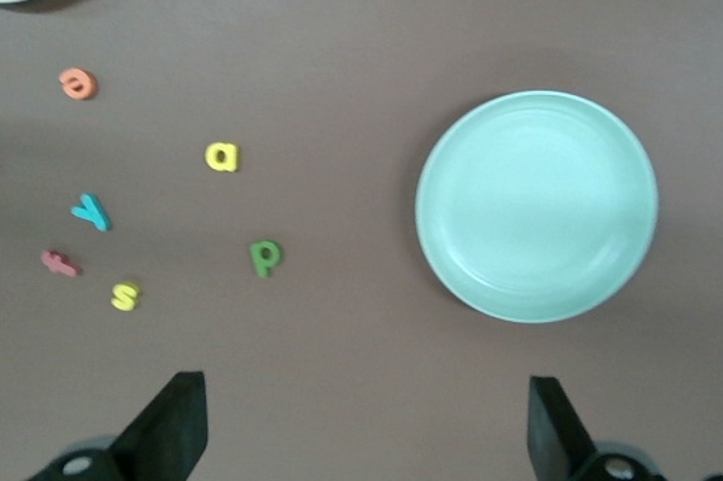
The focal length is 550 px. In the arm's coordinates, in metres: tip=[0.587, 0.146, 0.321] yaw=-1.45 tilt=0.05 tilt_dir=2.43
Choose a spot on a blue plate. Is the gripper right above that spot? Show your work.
Blue plate: pixel (536, 207)
Where the gripper would land: (406, 200)
Gap right in the image ≈ 0.112 m
Gap up in the image ≈ -0.007 m
Image right, in the arm's axes = (cos(yaw), sin(yaw)) = (cos(-1.45), sin(-1.45)) = (0.121, -0.993)
Image up, in the arm's axes = (-sin(yaw), cos(yaw)) = (0.993, 0.121)
Move = gap right * image right + gap up * image up = 0.112 * (0.121, -0.993) + (-0.007) * (0.993, 0.121) = (0.007, -0.112) m
Goal = tip + move = (0.587, 0.146) + (0.007, -0.112) = (0.594, 0.034) m
Length of the move = sqrt(0.007^2 + (-0.112)^2) = 0.112 m
Lined up (within 0.02 m)? 0.112 >= 0.02, so no
